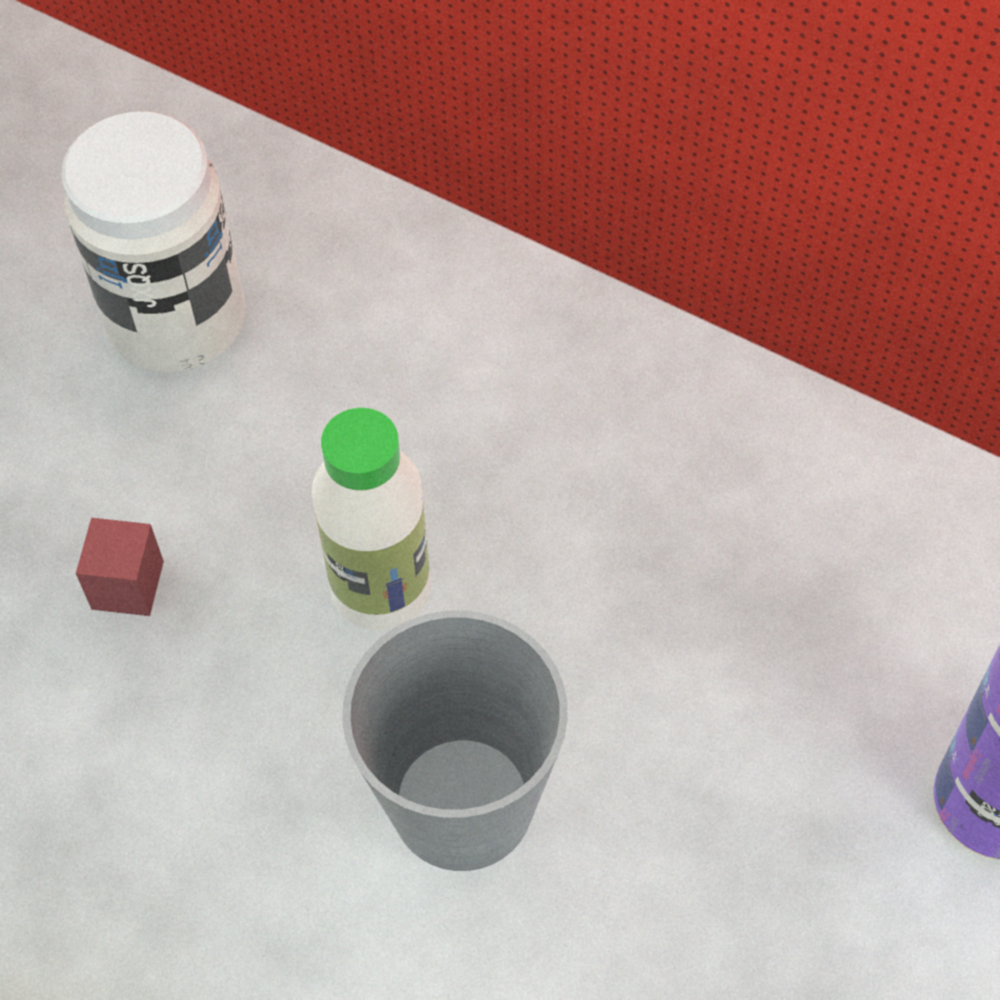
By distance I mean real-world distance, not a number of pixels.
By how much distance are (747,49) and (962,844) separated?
1.754 feet

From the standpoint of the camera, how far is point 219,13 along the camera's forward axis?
136.2 cm

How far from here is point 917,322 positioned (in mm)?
1207

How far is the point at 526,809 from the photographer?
0.70 meters

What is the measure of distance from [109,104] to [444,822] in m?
0.47

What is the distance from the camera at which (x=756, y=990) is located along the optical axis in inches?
28.58

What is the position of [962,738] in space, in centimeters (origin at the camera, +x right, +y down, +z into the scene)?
(17.7, 9.1, 71.1)

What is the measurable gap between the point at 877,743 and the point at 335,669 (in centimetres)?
23.1

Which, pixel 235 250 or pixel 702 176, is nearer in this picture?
pixel 235 250

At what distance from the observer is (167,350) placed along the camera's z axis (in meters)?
0.86

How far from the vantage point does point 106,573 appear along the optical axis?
2.579 feet

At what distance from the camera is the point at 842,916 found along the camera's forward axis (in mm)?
741

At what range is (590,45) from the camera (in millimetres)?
1170

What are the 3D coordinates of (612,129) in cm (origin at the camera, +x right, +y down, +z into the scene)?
(7.4, -24.3, 122.2)

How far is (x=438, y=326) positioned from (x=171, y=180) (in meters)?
0.16

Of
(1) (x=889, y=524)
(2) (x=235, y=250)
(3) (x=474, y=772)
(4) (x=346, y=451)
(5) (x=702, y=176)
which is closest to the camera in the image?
(4) (x=346, y=451)

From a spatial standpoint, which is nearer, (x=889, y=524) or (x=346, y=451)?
(x=346, y=451)

